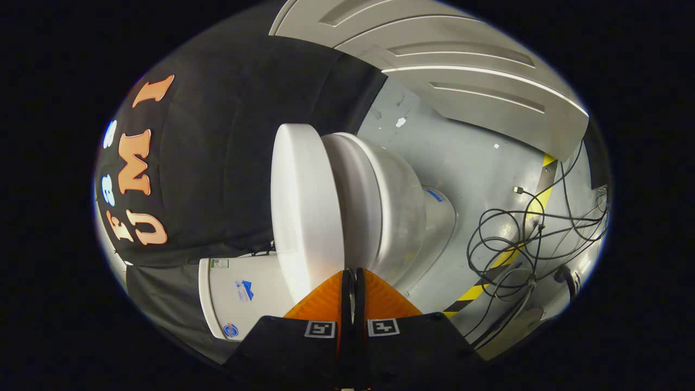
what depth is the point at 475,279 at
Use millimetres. 258 millimetres or so.
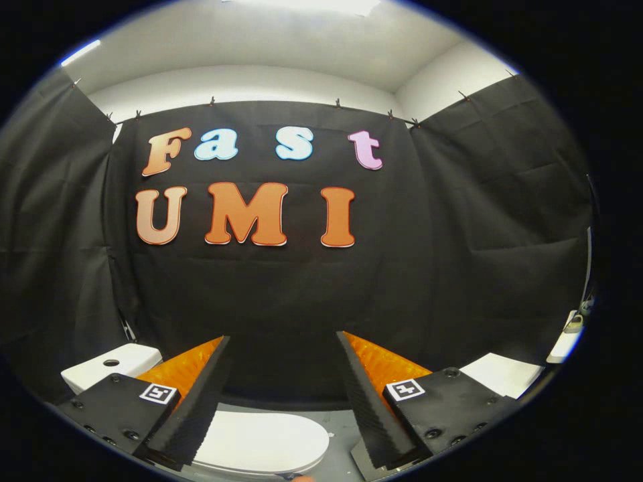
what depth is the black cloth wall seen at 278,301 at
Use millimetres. 949 millimetres or so.
